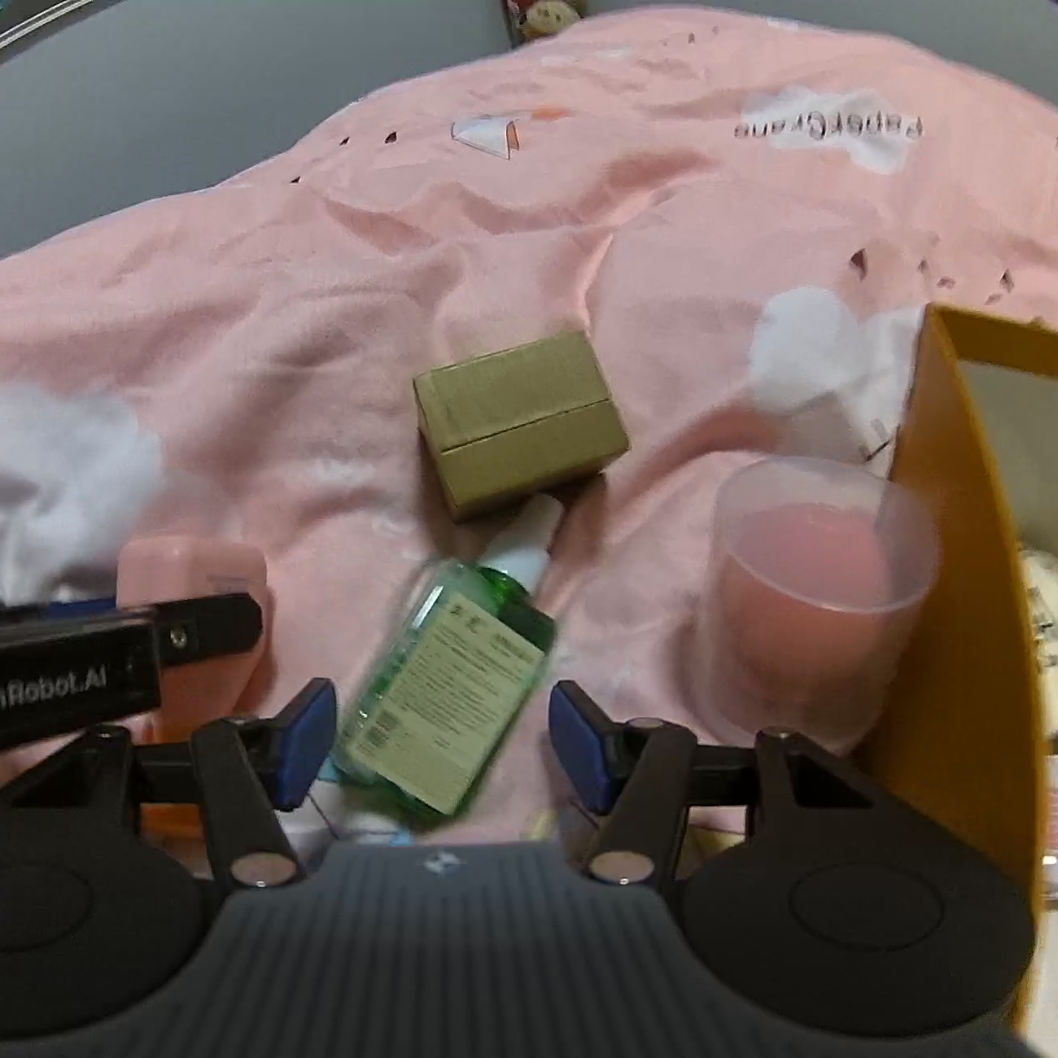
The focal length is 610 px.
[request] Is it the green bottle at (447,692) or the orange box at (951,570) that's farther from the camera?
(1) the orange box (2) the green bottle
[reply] (2)
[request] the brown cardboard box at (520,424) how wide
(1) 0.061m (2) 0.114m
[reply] (1)
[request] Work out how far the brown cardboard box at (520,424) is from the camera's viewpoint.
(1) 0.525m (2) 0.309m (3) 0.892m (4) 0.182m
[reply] (4)
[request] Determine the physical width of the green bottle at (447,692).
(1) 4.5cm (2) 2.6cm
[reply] (1)
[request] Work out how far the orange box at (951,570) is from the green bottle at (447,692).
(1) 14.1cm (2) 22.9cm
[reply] (1)
